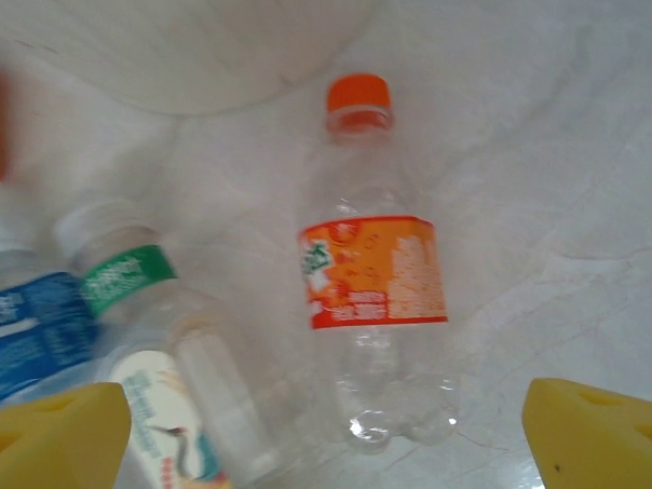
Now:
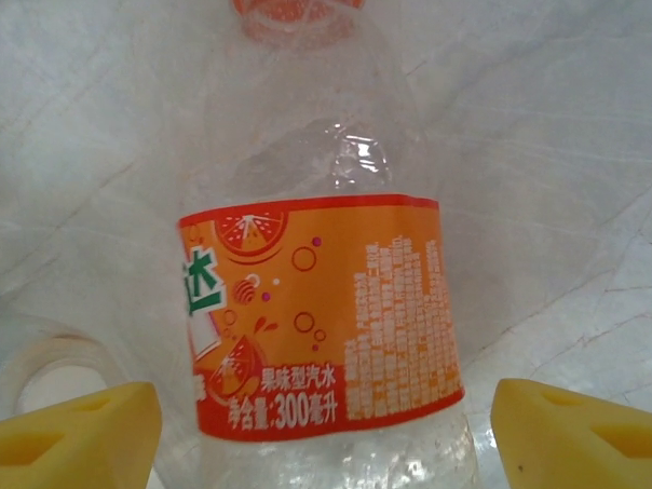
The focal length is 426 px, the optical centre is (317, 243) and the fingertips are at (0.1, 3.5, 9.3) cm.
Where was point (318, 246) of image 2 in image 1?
[376, 238]
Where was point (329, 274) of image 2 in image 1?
[381, 250]
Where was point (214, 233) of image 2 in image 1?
[326, 233]
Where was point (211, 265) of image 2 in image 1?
[324, 248]
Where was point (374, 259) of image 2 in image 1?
[401, 244]
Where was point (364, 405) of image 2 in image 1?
[397, 312]
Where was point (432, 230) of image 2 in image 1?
[429, 236]
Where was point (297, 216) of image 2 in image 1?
[366, 225]
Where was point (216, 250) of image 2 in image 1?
[328, 241]
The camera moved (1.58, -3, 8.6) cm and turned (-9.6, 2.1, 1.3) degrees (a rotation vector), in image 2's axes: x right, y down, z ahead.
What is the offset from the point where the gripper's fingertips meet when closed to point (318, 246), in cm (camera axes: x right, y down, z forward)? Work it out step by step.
Match in image 1: (376, 238)
Lens distortion: small
Without the rotation = (376, 238) rotated by (9.6, -2.1, -1.3) degrees = (360, 165)
Parallax in y = 165 - 246 = -81 px
Pixels from centre = 165 - 243 = -78 px
Depth = (focal length * move down - pixels from centre * move ahead) / parallax = (426 * (-3) - (-78) * 8.6) / (-81) = (-1278 - (-670.8)) / (-81) = -607.2 / (-81) = 7.5 cm
Right of the camera = (x - centre x) * depth / focal length = (318 - 317) * 7.5 / 426 = 0.0 cm
Down from the camera = (y - centre y) * depth / focal length = (246 - 243) * 7.5 / 426 = 0.1 cm
Offset = (right, down, depth) - fingertips = (0.0, 0.1, 7.5) - (0.1, 3.5, 9.3) = (-0.1, -3.4, -1.8) cm
Between the fingers? no
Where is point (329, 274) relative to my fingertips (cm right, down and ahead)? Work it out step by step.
Match in image 1: (381, 250)
Lens distortion: small
Without the rotation = (381, 250) rotated by (9.6, -2.1, -1.3) degrees = (365, 177)
Parallax in y = 177 - 274 = -97 px
Pixels from centre = 177 - 243 = -66 px
Depth = (focal length * move down - pixels from centre * move ahead) / parallax = (426 * (-3) - (-66) * 8.6) / (-97) = (-1278 - (-567.6)) / (-97) = -710.4 / (-97) = 7.3 cm
Right of the camera = (x - centre x) * depth / focal length = (329 - 317) * 7.3 / 426 = 0.2 cm
Down from the camera = (y - centre y) * depth / focal length = (274 - 243) * 7.3 / 426 = 0.5 cm
Offset = (right, down, depth) - fingertips = (0.2, 0.5, 7.3) - (0.1, 3.5, 9.3) = (0.1, -3.0, -2.0) cm
Between the fingers? no
